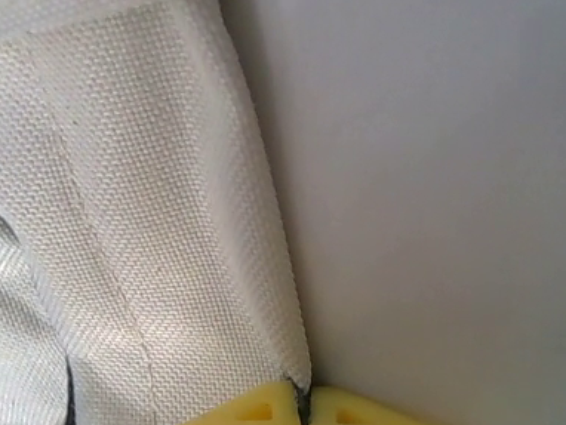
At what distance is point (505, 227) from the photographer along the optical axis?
0.209 ft

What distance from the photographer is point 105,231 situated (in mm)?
81

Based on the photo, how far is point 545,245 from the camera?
2.45 inches

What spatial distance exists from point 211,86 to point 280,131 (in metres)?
0.010

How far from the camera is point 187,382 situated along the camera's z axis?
0.089m

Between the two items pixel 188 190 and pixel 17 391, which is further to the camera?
pixel 17 391

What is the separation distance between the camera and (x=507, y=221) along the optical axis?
6.3 centimetres

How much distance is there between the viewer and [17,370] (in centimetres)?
12.3

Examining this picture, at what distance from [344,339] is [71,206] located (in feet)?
0.140

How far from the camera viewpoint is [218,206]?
76mm

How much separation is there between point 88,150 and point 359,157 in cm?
3.5

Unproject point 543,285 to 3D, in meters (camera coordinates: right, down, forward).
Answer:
(0.029, 0.008, 0.064)

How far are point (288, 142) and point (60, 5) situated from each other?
1.26 inches

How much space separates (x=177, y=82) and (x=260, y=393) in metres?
0.046

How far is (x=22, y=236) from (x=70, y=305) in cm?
1.2

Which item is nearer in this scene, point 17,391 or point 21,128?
point 21,128

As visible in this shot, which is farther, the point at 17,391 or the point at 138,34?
the point at 17,391

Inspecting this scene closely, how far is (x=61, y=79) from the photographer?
74 mm

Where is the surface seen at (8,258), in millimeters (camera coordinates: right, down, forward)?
(-49, 8, 104)

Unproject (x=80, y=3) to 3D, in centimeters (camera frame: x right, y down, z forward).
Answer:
(-2.4, -2.5, 6.8)

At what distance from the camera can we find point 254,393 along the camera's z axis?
0.282 ft
